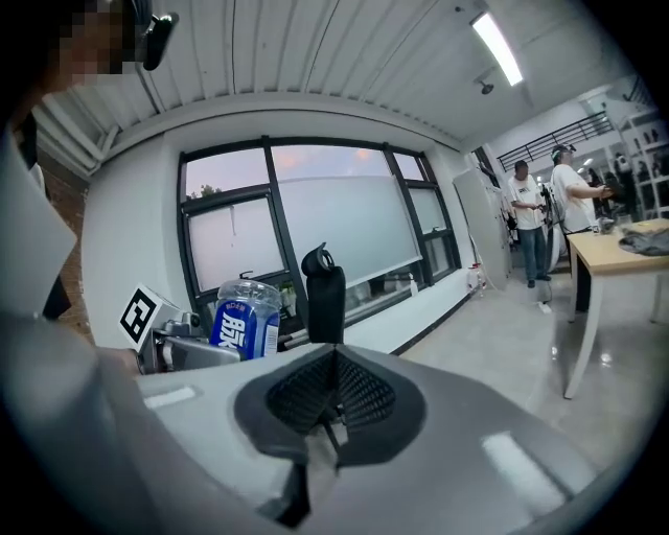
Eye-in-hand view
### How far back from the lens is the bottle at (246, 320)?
~0.145 metres

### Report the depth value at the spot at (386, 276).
~1.889 metres

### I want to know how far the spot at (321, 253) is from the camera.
~0.782 metres

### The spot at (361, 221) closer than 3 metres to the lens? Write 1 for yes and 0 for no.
1

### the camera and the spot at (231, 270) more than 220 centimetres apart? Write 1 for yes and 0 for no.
0

